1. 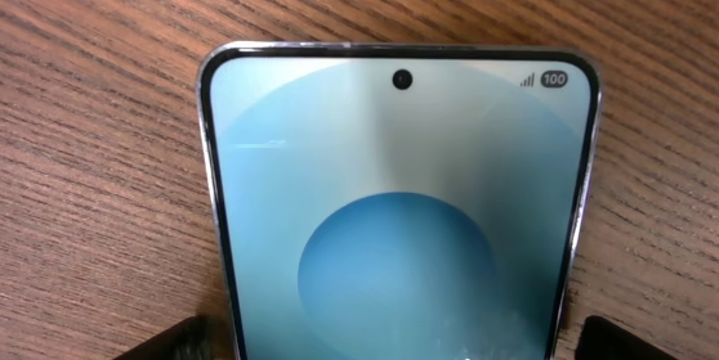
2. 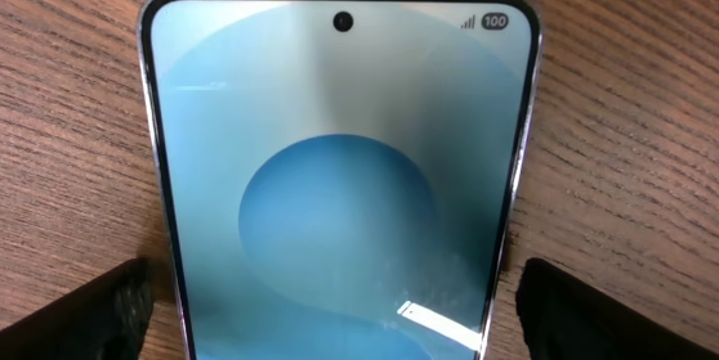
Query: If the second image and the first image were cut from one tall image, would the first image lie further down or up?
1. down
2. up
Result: 2.
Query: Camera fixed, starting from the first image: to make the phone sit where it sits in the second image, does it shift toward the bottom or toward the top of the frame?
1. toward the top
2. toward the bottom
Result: 1.
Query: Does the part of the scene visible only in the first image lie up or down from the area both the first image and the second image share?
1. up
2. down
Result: 1.
